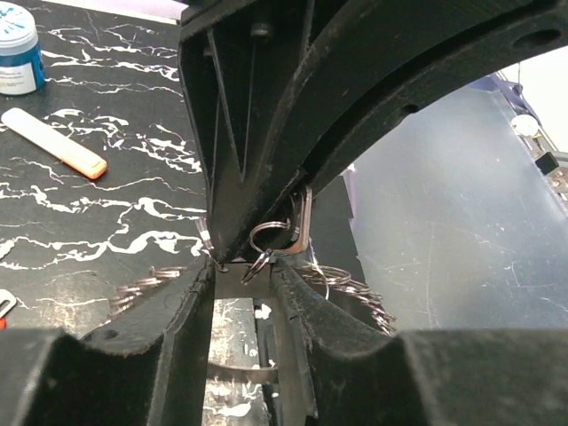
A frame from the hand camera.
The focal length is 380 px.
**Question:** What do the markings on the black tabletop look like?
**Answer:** They are jagged white veins running across the black surface.

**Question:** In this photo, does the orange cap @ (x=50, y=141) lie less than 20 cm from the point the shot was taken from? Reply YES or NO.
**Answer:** NO.

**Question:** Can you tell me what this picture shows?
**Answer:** Dark gripper fingers are close to a black curved part with bent metal wire on it, above a table holding a jar and a pale stick with an orange end.

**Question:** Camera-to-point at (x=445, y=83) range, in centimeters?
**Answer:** 9.6 cm.

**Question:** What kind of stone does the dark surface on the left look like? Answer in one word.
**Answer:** Marble

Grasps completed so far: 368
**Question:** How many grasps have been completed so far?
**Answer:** 368 grasps

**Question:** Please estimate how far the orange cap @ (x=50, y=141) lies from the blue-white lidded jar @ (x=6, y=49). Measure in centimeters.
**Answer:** 10.0 cm.

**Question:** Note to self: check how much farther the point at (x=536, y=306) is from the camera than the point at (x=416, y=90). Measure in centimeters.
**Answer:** 38.6 cm.

